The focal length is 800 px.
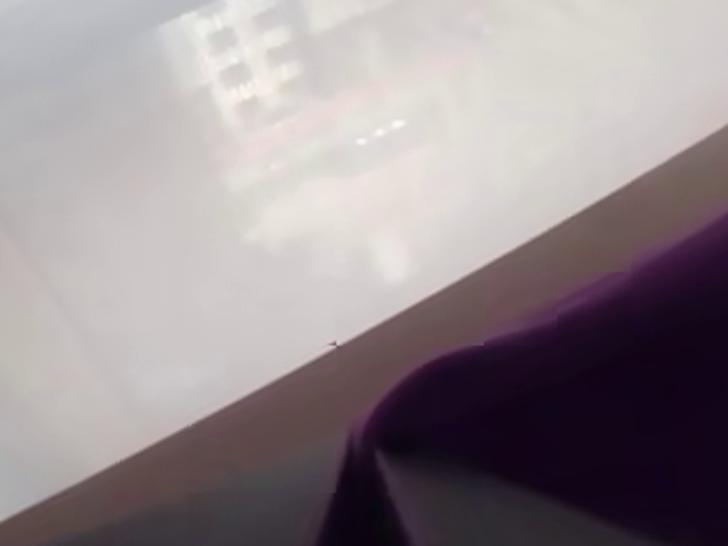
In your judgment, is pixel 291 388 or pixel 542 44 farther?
pixel 542 44

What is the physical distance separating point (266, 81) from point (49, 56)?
0.134m

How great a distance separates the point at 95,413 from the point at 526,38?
0.408 metres

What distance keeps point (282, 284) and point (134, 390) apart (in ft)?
0.430

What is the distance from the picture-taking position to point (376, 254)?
1.788 feet

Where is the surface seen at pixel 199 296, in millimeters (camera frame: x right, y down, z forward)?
(-113, 16, 540)

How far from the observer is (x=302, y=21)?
0.463 m

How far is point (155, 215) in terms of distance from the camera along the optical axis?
0.496m

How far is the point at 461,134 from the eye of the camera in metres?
0.557

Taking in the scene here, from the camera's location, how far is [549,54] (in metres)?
0.552

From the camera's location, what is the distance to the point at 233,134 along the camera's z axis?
0.488 meters

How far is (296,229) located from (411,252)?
3.16 inches

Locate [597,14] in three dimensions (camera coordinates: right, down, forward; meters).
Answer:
(0.174, -0.191, 0.552)

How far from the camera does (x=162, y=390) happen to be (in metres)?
0.546

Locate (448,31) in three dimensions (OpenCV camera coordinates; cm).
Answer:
(5.6, -16.0, 50.8)

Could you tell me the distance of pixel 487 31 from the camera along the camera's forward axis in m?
0.520

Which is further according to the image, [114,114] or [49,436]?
[49,436]

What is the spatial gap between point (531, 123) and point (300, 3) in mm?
207

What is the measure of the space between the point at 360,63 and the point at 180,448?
0.855 feet

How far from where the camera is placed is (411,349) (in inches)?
17.54

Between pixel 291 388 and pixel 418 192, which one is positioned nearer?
pixel 291 388
